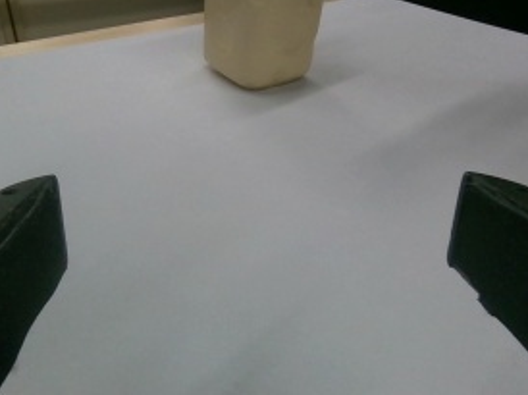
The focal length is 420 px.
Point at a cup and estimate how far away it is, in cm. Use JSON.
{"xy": [264, 12], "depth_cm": 31.8}
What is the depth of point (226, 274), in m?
0.20
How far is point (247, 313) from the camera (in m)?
0.18
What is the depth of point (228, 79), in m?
0.38
